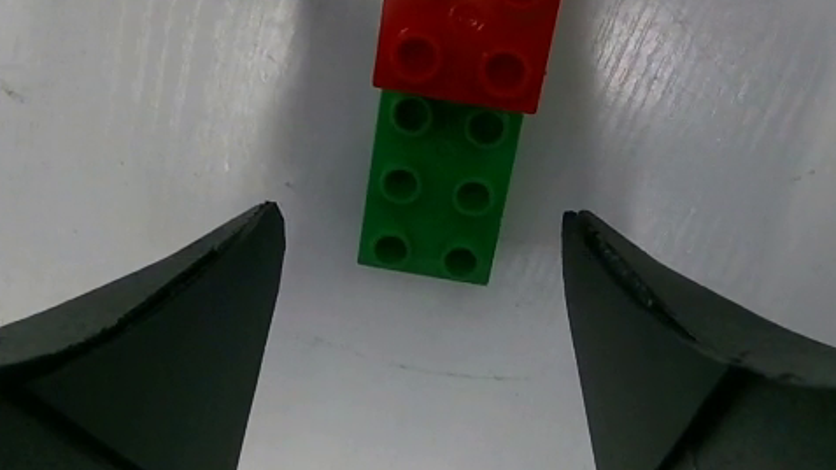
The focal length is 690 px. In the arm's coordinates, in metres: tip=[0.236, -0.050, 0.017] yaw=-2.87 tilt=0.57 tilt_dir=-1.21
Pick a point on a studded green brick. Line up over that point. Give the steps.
Studded green brick: pixel (439, 156)
Spot straight below the gripper: (422, 216)
Offset right in the image ≈ 0.004 m
Offset up in the image ≈ 0.013 m
Image right, in the arm's axes = (cos(yaw), sin(yaw)) = (cos(-2.87), sin(-2.87)) = (-0.963, -0.268)
Image up, in the arm's axes = (-sin(yaw), cos(yaw)) = (0.268, -0.963)
Move = offset right * image right + offset up * image up = 0.004 * (-0.963, -0.268) + 0.013 * (0.268, -0.963) = (0.000, -0.014) m
New position = tip + move = (0.236, -0.050) + (0.000, -0.014) = (0.236, -0.064) m
Distance to move = sqrt(0.000^2 + (-0.014)^2) = 0.014 m
Lined up before moving (within 0.02 m)? 0.014 < 0.02, so yes
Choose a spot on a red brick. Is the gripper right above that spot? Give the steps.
Red brick: pixel (472, 13)
Spot straight below the gripper: (422, 216)
Offset right in the image ≈ 0.011 m
Offset up in the image ≈ 0.047 m
Image right, in the arm's axes = (cos(yaw), sin(yaw)) = (cos(-2.87), sin(-2.87)) = (-0.963, -0.268)
Image up, in the arm's axes = (-sin(yaw), cos(yaw)) = (0.268, -0.963)
Move = offset right * image right + offset up * image up = 0.011 * (-0.963, -0.268) + 0.047 * (0.268, -0.963) = (0.002, -0.048) m
New position = tip + move = (0.236, -0.050) + (0.002, -0.048) = (0.238, -0.098) m
Distance to move = sqrt(0.002^2 + (-0.048)^2) = 0.048 m
Lined up (within 0.02 m)? 0.048 >= 0.02, so no
